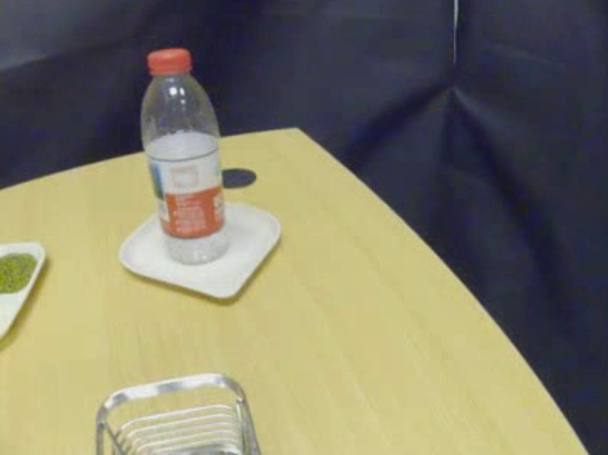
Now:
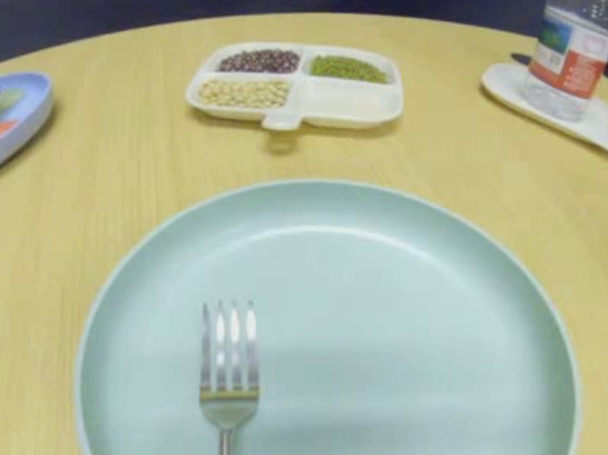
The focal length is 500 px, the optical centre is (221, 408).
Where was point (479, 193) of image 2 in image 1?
[42, 398]
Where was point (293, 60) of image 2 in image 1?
out of view
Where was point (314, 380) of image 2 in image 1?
out of view
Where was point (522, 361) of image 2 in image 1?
out of view
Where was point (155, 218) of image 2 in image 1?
out of view
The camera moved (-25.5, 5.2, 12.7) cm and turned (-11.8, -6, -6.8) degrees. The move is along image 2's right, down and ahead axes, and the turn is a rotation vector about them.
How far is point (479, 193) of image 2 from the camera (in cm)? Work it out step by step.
Match in image 1: (42, 398)
Lens distortion: too large to triangulate
Depth by eye ≈ 25.1 cm
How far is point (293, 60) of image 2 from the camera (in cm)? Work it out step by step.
Match in image 1: out of view, so can't triangulate
Depth by eye ≈ 32.0 cm
